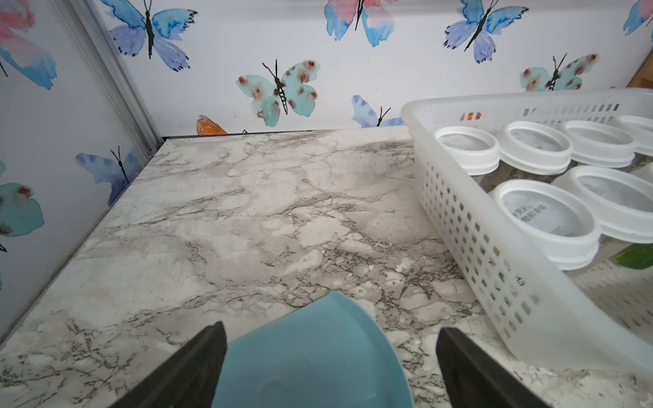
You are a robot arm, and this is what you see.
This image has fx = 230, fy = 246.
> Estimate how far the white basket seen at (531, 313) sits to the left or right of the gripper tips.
That's 11.5 centimeters right.
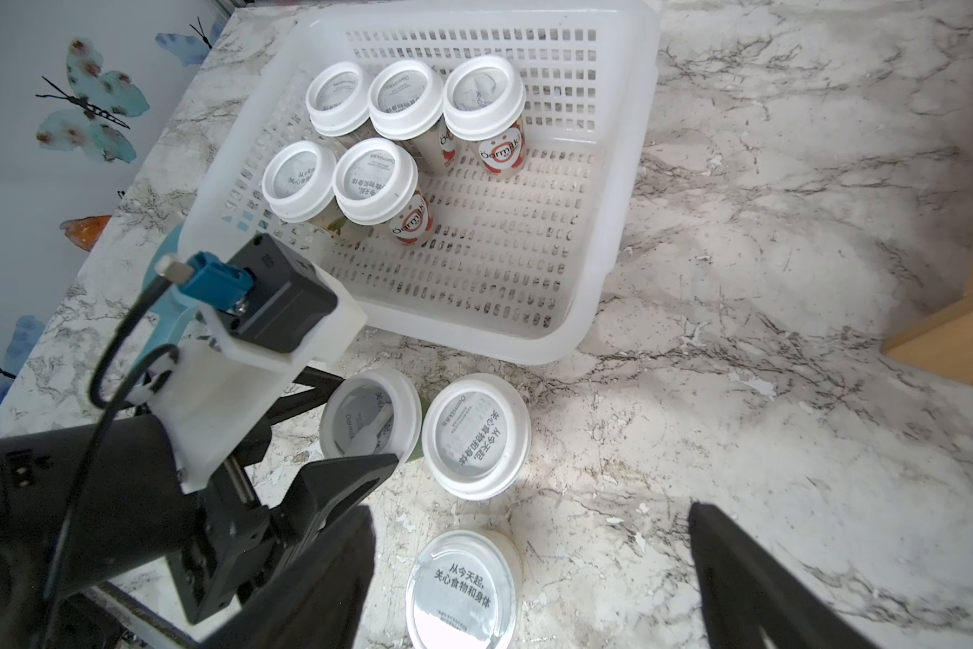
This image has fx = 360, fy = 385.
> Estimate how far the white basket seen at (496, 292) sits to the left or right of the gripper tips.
That's 2.7 centimeters left.
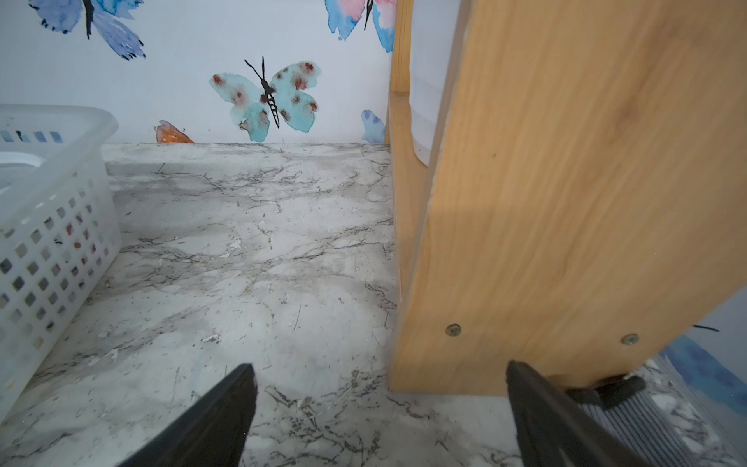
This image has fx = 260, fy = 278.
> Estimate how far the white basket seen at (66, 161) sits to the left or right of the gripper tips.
That's 18.4 centimeters left.
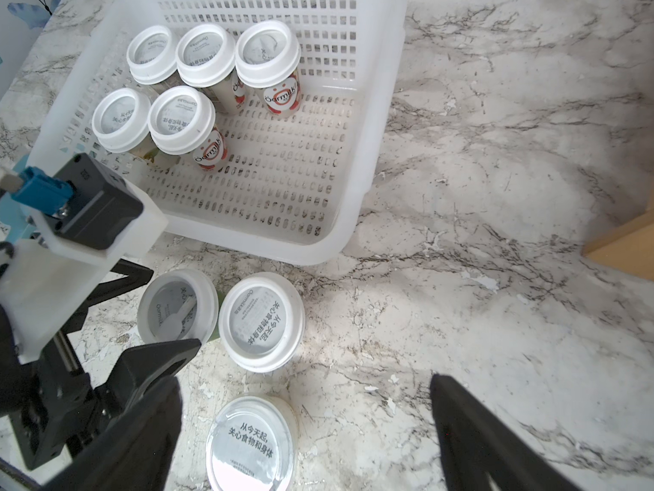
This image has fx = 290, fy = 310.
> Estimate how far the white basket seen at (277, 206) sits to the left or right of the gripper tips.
That's 2.7 centimeters left.
